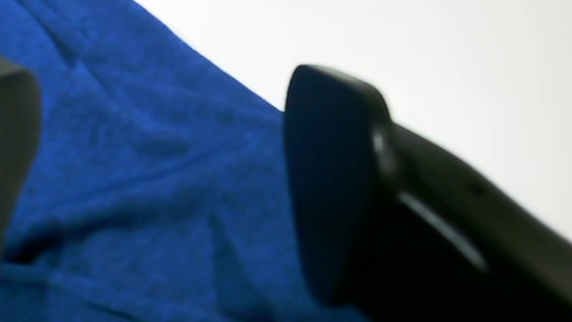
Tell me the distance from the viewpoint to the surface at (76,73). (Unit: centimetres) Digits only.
22.1

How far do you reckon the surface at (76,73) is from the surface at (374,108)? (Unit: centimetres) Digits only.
17.0

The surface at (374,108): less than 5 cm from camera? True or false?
false

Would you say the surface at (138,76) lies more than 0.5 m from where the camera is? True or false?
false

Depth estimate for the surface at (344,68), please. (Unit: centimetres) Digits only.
22.7

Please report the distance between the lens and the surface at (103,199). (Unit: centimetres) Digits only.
20.9

